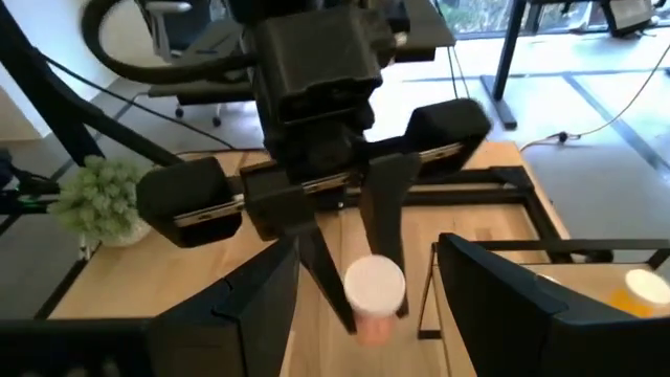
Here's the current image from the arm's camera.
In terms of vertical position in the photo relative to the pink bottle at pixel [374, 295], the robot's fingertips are further up.
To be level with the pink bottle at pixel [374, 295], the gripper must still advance 0.037 m.
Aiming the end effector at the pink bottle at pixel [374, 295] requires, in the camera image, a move down.
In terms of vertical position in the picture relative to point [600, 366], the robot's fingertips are further up.
